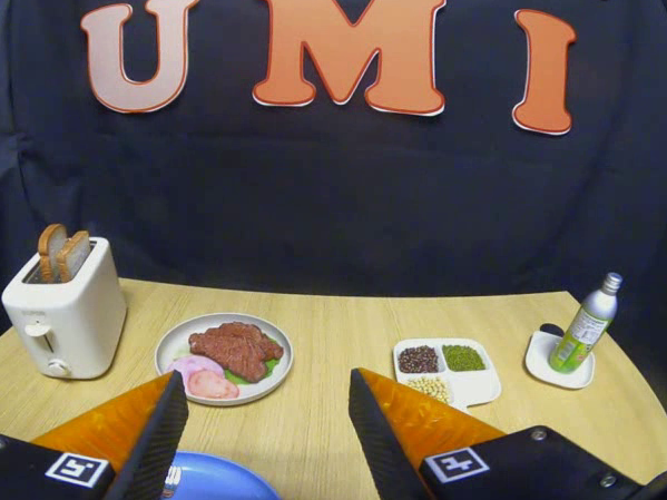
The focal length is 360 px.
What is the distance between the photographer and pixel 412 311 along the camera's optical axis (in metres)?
0.67

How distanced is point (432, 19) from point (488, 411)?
0.72 m

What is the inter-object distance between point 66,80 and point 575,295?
4.569 ft

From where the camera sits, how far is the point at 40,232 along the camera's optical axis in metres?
0.72

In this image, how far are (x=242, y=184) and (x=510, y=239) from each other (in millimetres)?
592

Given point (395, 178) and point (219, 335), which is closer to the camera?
point (219, 335)

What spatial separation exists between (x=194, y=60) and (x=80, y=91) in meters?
0.29

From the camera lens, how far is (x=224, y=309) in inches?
24.91

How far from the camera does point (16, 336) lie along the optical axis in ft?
1.42

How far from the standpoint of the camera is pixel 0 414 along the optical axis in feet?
0.93

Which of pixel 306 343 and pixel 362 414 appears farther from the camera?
pixel 306 343

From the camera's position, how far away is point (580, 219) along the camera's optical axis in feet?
2.34

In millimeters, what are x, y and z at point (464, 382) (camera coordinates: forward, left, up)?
(470, -195, -216)

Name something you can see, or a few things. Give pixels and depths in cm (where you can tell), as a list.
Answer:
- round white plate (180,341): 51.6 cm
- small white dish (561,378)
- white toaster (66,315): 34.1 cm
- silver cap (612,283)
- wooden table (314,435): 38.8 cm
- white divided tray (447,369): 49.6 cm

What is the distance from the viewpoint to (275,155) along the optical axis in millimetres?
663

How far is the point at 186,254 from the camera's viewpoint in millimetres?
790

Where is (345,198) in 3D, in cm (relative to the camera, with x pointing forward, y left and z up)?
(70.6, -2.6, 11.4)

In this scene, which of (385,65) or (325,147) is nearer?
(385,65)
